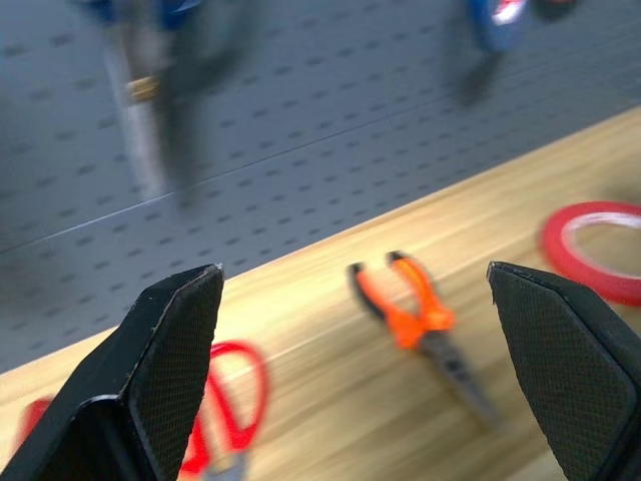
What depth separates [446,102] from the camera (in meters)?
0.342

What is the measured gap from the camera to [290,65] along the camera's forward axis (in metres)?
0.270

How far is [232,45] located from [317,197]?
14.1 centimetres

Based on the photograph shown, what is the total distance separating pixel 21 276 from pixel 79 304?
0.150 ft

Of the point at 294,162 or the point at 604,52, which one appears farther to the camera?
the point at 604,52

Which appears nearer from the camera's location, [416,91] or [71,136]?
[71,136]

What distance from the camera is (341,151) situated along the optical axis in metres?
0.327

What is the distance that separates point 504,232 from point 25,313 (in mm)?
394

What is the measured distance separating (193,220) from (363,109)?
0.161 m

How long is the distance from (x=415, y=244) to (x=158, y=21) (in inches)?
10.00

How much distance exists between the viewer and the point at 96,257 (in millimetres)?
292

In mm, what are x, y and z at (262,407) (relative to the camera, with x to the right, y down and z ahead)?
(-35, 105, 258)

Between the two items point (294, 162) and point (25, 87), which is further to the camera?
point (294, 162)

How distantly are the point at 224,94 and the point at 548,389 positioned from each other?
25.0 cm

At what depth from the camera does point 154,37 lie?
0.202 metres

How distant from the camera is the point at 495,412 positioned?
0.237m

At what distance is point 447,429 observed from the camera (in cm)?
23.4

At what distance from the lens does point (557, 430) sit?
74mm

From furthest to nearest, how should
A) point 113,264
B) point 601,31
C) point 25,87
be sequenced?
point 601,31, point 113,264, point 25,87

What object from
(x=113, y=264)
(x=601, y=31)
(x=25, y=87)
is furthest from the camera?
(x=601, y=31)

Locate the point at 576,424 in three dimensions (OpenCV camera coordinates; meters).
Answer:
(0.047, 0.031, 0.069)

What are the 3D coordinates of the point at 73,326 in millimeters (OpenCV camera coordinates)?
(-195, 63, 316)

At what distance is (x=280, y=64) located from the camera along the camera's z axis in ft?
0.873
